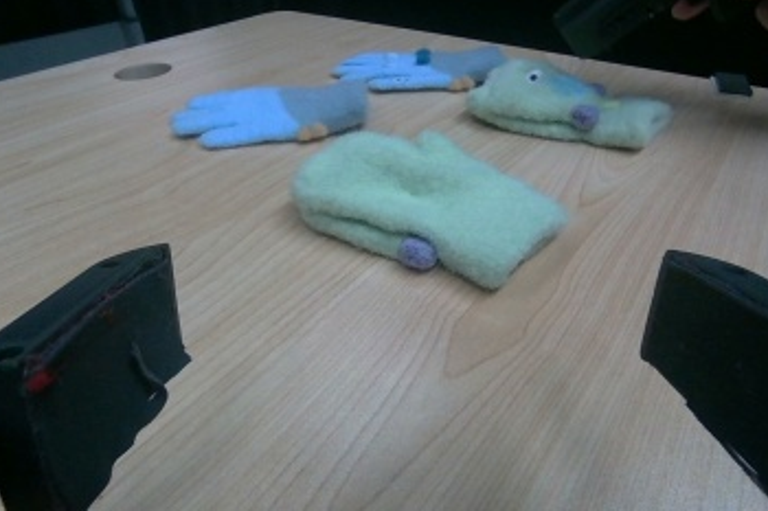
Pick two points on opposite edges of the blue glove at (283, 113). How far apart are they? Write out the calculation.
Physical size ~ 12.7 cm
Endpoints: (171, 123), (364, 107)
Size in pixels = sqrt((364 - 171)**2 + (123 - 107)**2) = 194 px
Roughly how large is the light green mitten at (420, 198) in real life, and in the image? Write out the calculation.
Physical size ~ 10.8 cm
Endpoints: (313, 157), (541, 246)
Size in pixels = sqrt((541 - 313)**2 + (246 - 157)**2) = 245 px
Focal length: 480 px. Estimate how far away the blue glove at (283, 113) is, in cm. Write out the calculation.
Distance = focal length * physical size / size in pixels = 480 * 12.7 / 194 = 31.4 cm
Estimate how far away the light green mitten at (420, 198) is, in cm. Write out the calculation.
Distance = focal length * physical size / size in pixels = 480 * 10.8 / 245 = 21.2 cm
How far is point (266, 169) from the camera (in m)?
0.271
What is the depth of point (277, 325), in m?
0.175
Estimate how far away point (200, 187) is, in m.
0.257
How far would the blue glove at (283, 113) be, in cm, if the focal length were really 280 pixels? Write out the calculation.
Distance = focal length * physical size / size in pixels = 280 * 12.7 / 194 = 18.3 cm
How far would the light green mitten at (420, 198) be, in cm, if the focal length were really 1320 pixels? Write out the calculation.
Distance = focal length * physical size / size in pixels = 1320 * 10.8 / 245 = 58.2 cm
